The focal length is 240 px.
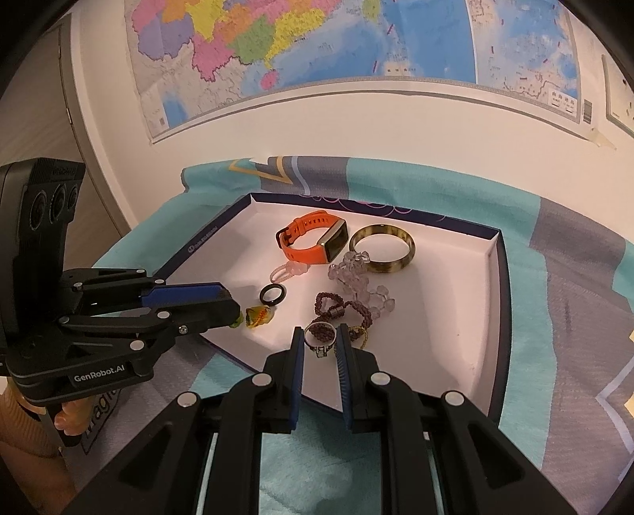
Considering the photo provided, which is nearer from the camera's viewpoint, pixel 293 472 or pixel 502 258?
pixel 293 472

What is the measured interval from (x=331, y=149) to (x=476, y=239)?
22.8 centimetres

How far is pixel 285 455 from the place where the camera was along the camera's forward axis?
11.4cm

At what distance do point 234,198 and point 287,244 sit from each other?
213 mm

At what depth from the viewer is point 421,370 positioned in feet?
0.455

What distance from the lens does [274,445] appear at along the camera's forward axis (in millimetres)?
120

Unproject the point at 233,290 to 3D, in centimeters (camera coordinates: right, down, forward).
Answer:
(-8.0, 1.6, 21.8)

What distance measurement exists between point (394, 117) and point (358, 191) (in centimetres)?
11.3

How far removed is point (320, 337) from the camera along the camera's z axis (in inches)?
6.47

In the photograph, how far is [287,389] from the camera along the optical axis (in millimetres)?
77

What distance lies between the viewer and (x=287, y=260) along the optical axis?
0.770 ft

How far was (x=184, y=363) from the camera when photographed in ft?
0.556

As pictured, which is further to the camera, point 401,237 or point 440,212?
point 440,212

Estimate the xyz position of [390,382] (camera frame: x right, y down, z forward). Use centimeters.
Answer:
(2.5, 3.8, 7.6)

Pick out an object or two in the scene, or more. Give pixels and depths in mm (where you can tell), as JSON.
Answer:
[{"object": "yellow-orange pendant", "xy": [260, 317], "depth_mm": 182}, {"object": "silver ring", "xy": [320, 349]}, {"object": "pink trinket", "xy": [289, 271], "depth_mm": 217}]

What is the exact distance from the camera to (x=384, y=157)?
0.281 m

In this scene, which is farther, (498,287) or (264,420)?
(498,287)

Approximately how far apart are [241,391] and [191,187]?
0.559 meters
